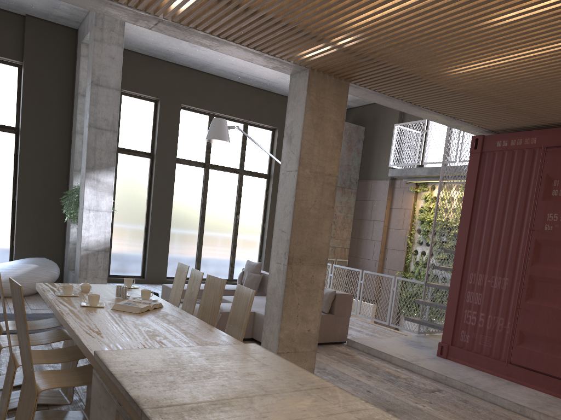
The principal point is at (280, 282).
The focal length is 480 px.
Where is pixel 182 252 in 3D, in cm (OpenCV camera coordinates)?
(-246, -75, 1200)

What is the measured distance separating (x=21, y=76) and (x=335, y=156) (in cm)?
760

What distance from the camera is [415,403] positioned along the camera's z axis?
5083mm

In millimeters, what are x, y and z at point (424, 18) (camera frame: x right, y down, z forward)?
(1017, -1866, 3398)

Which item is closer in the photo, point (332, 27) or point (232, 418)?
point (232, 418)

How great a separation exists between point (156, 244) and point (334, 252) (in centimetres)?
457

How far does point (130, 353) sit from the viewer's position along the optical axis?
2.63 meters

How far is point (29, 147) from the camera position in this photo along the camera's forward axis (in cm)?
940

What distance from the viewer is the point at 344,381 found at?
5567mm

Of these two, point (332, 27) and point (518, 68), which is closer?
point (332, 27)

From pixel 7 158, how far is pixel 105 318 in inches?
304

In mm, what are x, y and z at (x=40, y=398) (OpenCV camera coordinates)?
(-2016, 981, 4032)

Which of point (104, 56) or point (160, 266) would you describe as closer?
point (104, 56)

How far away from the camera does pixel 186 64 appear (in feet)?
36.1

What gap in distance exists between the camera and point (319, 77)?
4.78 metres

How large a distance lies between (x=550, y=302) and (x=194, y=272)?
4.11m

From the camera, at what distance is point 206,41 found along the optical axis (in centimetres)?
428

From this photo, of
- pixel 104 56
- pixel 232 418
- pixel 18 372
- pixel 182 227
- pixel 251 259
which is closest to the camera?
pixel 232 418

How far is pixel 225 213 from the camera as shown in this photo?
40.9 ft

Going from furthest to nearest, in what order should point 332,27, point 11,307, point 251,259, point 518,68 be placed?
1. point 251,259
2. point 11,307
3. point 518,68
4. point 332,27

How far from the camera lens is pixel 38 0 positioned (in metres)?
8.36

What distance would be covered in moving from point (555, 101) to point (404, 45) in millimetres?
2033

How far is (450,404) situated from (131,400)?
4.06 metres
